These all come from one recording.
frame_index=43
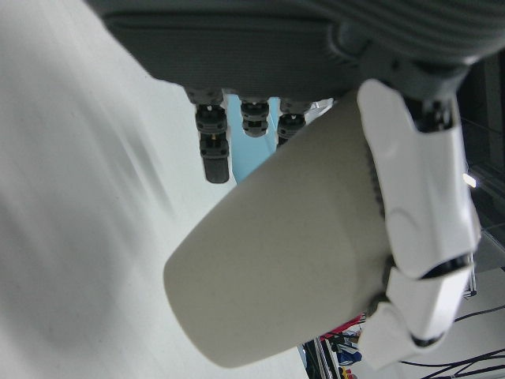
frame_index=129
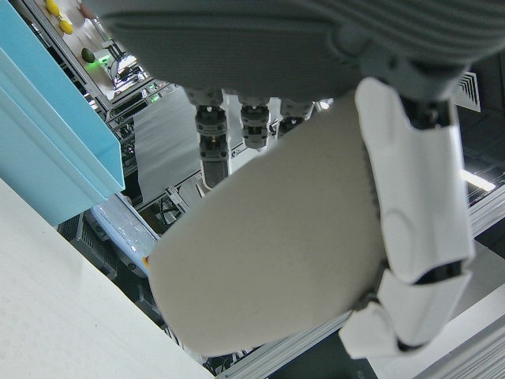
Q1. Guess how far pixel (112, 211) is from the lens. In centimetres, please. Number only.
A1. 83.0

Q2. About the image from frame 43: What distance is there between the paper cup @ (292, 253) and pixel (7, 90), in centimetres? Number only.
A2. 14.3

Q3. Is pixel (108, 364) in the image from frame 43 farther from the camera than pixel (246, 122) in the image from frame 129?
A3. no

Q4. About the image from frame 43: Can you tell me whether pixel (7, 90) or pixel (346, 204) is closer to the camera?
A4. pixel (346, 204)

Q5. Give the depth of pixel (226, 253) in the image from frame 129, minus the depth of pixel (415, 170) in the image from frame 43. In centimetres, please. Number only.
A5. 4.1

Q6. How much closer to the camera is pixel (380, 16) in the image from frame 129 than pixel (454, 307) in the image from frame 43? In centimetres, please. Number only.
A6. 2.5

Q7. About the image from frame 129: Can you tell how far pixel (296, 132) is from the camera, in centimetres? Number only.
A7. 11.3

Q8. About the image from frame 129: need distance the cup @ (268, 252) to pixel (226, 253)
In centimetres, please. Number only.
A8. 1.4

